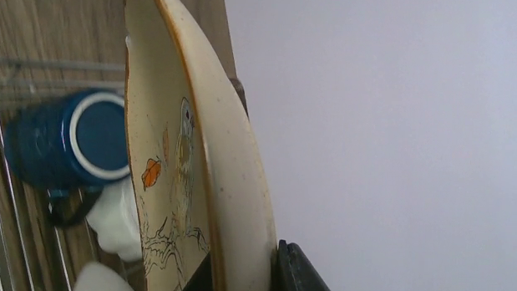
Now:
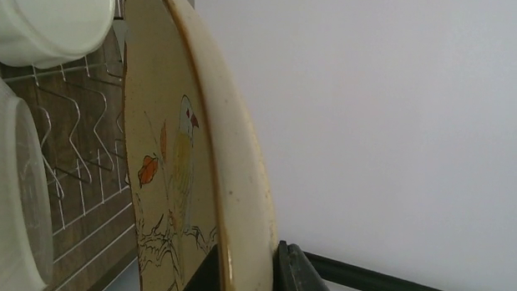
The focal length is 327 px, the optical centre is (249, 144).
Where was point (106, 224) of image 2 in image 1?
out of view
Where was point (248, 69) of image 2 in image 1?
[316, 208]
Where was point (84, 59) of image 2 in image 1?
hidden
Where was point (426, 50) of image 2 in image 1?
[485, 169]
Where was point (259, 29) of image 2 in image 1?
[318, 172]
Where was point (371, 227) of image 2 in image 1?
out of view
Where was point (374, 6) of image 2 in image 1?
[418, 138]
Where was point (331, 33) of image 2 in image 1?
[385, 167]
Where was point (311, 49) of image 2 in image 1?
[369, 183]
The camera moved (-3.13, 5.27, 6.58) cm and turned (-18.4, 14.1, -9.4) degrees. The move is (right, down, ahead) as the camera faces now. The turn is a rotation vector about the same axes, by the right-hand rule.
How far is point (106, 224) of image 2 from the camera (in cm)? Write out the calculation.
Match in image 1: out of view, so can't triangulate
Depth by eye ≈ 46.5 cm
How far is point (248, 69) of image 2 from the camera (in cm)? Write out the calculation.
Match in image 1: (316, 208)
Lens distortion: small
Corrected for the turn = (316, 208) rotated by (18.4, -14.1, 9.4) degrees = (232, 105)
Parallax in y = 105 - 69 = 36 px
Pixels from centre = 105 - 144 = -39 px
Depth = (focal length · move down - pixels from centre · move ahead) / parallax = (327 · 5.27 - (-39) · 6.58) / 36 = (1723.29 - (-256.62)) / 36 = 1979.91 / 36 = 55.0 cm
